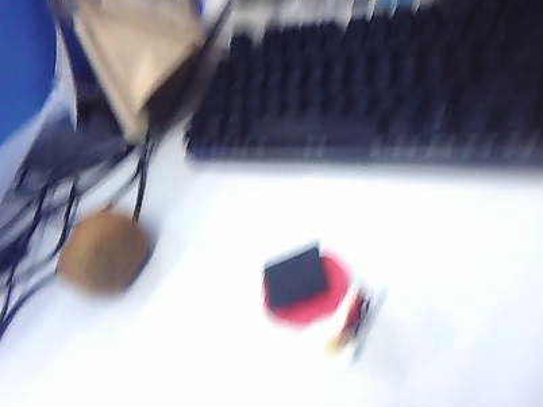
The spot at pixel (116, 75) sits 51.2 cm from the camera.
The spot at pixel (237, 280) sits 42.2 cm from the camera.
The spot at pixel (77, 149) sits 58.1 cm from the camera.
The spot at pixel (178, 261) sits 46.2 cm from the camera.
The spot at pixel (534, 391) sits 28.7 cm from the camera.
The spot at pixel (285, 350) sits 36.8 cm from the camera.
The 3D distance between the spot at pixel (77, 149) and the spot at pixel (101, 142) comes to 2.5 cm.
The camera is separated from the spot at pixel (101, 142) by 57.6 cm.
